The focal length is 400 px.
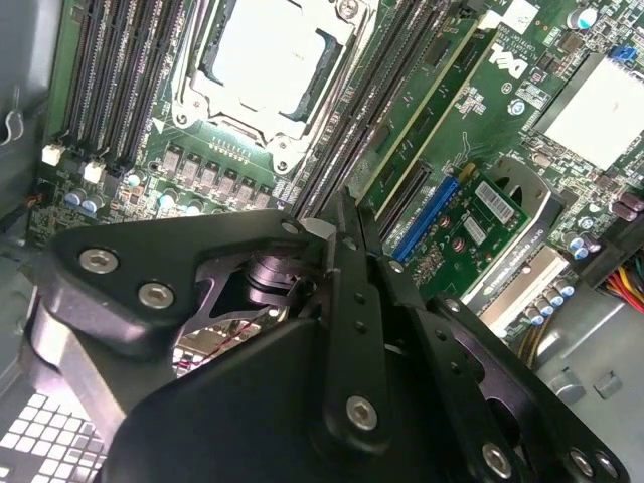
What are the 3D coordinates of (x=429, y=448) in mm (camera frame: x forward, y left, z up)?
(70, -19, -37)

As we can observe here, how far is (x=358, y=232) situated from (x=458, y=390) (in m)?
0.075

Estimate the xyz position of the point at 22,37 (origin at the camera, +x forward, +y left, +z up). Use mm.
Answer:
(171, 129, 87)

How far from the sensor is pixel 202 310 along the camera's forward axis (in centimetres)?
9.7

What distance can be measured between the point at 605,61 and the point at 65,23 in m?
0.246

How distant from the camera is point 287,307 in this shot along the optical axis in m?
0.117

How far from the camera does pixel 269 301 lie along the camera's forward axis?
0.110 m

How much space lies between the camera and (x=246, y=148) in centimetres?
21.0

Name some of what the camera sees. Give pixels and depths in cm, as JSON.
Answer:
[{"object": "processor socket", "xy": [267, 60], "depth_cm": 18.2}]

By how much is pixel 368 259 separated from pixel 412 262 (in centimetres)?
9.6

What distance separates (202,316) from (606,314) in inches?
9.74

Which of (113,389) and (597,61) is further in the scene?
(597,61)

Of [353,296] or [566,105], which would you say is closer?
[353,296]

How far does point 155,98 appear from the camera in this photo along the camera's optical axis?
0.197 meters

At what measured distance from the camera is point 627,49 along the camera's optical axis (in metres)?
0.182

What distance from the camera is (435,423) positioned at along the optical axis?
74 mm

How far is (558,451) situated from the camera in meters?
0.080

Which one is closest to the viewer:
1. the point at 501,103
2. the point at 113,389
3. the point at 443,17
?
the point at 113,389
